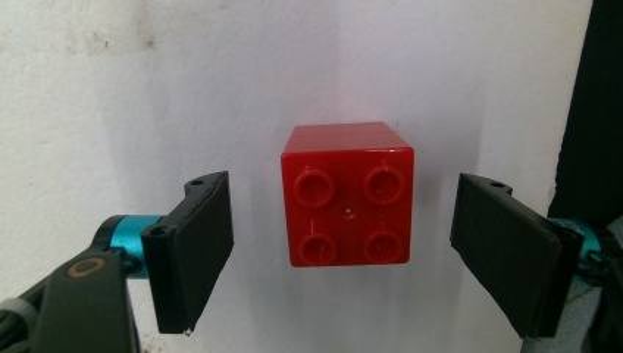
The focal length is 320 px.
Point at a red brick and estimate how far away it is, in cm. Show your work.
Location: (347, 194)
Endpoints: (283, 196), (411, 192)
Size in pixels = √((411 − 283)² + (196 − 192)²) = 128 px
True size ≈ 2.9 cm
Depth = focal length × true size / size in pixels = 320 × 2.9 / 128 = 7.2 cm
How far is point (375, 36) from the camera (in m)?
0.104
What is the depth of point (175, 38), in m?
0.107
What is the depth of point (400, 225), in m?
0.075
